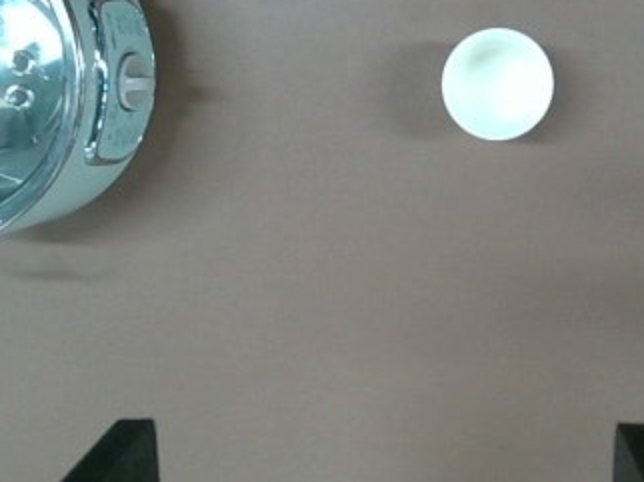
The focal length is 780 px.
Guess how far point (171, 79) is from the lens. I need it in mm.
About 643 millimeters.

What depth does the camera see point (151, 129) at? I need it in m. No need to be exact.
Looks like 0.66 meters.

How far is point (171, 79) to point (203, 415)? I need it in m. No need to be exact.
Somewhere around 0.29 meters.

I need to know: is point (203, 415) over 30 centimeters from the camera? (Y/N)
Y

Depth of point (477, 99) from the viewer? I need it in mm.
I'd estimate 526 millimeters.

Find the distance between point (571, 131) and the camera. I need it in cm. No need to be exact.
The camera is 60 centimeters from point (571, 131).

